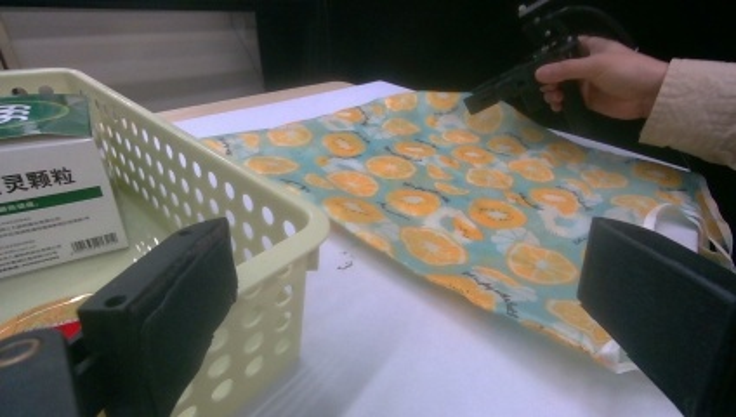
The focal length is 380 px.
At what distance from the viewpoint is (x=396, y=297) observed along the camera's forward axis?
23.0cm

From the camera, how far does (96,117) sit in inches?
10.86

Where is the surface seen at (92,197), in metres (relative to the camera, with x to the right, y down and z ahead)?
(-0.157, -0.007, 0.212)

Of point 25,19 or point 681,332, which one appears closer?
point 681,332

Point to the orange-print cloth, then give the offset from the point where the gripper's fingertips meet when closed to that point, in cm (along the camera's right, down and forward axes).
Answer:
(452,200), offset (6.5, -1.5, 22.2)

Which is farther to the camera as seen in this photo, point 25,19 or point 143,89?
point 143,89

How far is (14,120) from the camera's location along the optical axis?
0.20m

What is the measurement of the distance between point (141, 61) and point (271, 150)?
1325 millimetres

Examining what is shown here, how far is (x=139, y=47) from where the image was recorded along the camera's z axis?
53.13 inches

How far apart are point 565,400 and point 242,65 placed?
5.839 ft

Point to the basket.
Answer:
[261,216]

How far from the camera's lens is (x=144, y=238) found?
249 millimetres

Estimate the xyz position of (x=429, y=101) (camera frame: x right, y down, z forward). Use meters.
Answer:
(0.085, -0.150, 0.526)

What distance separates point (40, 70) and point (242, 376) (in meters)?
0.28

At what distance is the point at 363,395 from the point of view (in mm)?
175

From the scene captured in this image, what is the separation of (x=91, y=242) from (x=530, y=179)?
0.37 metres

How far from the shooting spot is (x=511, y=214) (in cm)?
32.2

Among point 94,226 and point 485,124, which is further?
point 485,124

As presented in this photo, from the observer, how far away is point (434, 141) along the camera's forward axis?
1.473 ft
